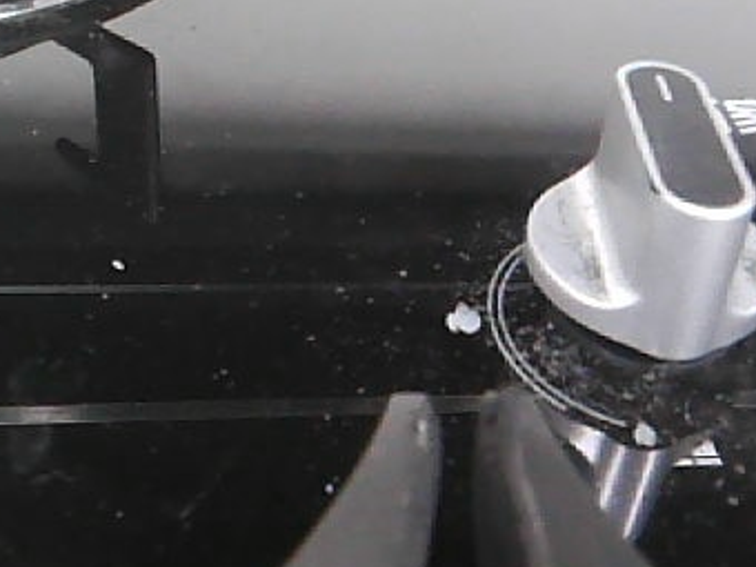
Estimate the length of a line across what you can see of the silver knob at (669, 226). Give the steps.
Physical size ≈ 3.7 cm
Edges: (603, 334), (728, 132)
Size in pixels = √((728 - 603)² + (334 - 132)²) = 238 px
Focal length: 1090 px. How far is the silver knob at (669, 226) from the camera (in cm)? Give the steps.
Depth = focal length · physical size / size in pixels = 1090 · 3.7 / 238 = 16.9 cm
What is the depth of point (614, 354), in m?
0.180
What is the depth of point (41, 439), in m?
0.160
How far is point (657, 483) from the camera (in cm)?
16.4
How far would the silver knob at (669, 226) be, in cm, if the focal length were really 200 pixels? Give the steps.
Depth = focal length · physical size / size in pixels = 200 · 3.7 / 238 = 3.1 cm
